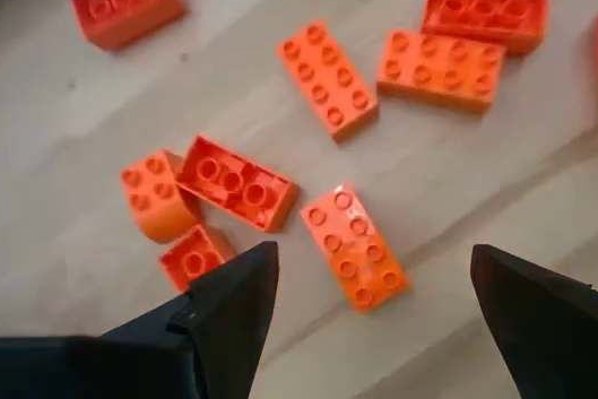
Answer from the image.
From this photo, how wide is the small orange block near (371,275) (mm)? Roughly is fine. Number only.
31
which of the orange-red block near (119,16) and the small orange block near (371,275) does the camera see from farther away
orange-red block
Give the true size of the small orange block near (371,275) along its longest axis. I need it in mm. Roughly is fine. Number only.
64
